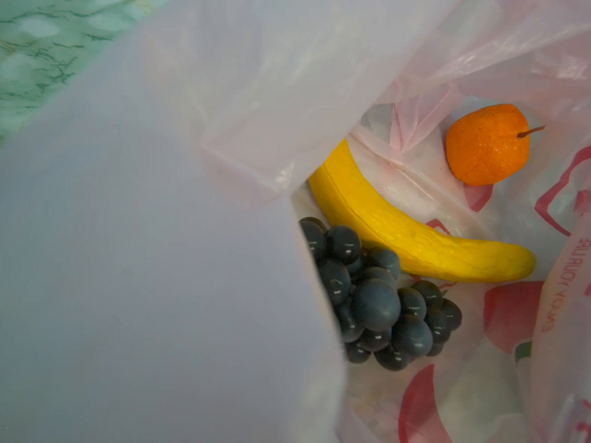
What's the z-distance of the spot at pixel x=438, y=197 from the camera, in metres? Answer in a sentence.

Seen from the camera, the spot at pixel x=438, y=197 lies at a depth of 0.193 m.

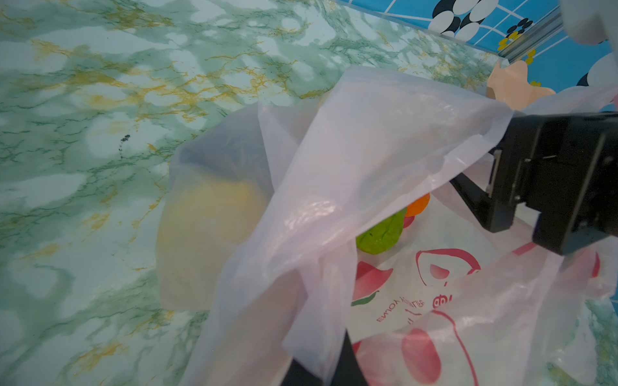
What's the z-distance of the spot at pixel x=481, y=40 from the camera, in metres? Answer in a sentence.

Seen from the camera, the spot at pixel x=481, y=40 lies at a depth of 0.515 m.

